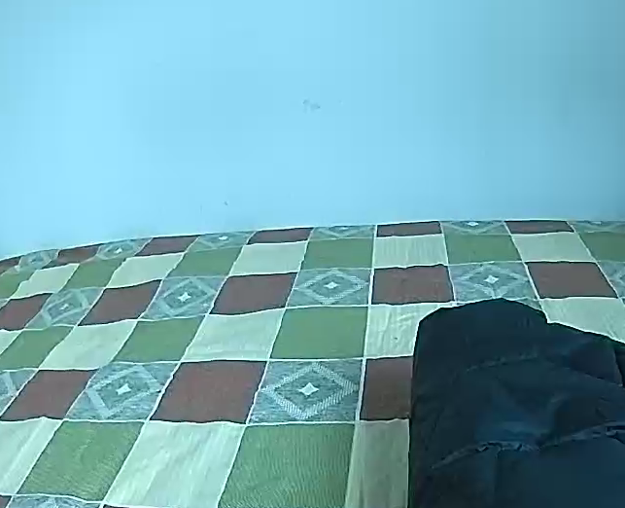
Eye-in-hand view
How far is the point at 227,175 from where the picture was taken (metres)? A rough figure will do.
1.02
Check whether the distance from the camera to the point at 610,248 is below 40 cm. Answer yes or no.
No.
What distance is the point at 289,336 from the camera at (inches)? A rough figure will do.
26
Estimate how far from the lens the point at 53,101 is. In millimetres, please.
1040
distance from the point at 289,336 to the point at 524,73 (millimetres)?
555
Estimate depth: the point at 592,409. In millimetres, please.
313
